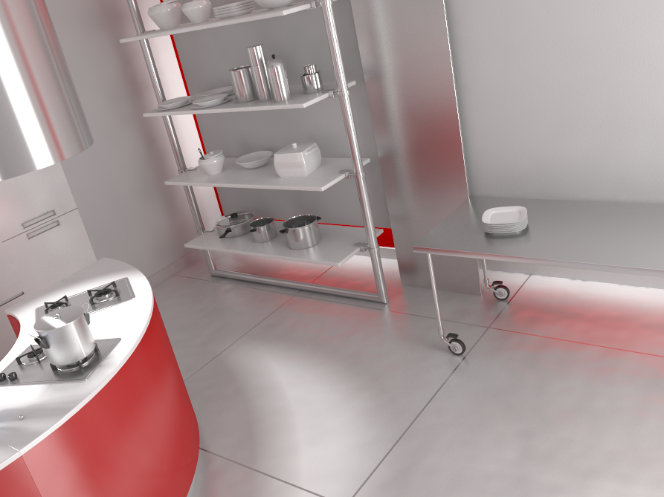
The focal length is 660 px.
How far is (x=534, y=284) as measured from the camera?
423cm

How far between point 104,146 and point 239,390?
232 cm

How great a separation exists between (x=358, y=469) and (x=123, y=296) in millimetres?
1363

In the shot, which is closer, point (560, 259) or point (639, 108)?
point (560, 259)

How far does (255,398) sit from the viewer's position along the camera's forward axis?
371 centimetres

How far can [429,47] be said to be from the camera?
3697mm

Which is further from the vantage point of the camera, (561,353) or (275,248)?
(275,248)

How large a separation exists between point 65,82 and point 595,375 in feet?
9.07

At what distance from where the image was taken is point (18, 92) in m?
2.30

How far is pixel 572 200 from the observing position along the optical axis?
12.0 feet

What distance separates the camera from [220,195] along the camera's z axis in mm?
5428

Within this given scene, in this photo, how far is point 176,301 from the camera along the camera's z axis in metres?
5.10

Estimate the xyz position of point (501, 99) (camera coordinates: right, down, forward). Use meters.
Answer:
(0.94, -0.83, 3.66)

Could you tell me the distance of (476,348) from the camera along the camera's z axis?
3719 millimetres

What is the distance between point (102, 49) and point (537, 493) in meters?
4.21

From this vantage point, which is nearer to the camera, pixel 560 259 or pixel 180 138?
pixel 560 259

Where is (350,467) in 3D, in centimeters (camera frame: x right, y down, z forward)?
(9, 101, 305)

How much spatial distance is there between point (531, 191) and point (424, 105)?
31.4 inches

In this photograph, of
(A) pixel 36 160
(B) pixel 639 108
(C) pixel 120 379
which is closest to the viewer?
(A) pixel 36 160

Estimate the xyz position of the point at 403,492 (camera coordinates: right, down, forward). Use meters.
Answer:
(0.31, 1.05, 2.84)

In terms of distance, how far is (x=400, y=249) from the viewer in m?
4.46

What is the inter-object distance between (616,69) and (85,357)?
278 centimetres

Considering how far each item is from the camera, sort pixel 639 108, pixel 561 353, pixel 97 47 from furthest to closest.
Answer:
pixel 97 47 > pixel 561 353 > pixel 639 108
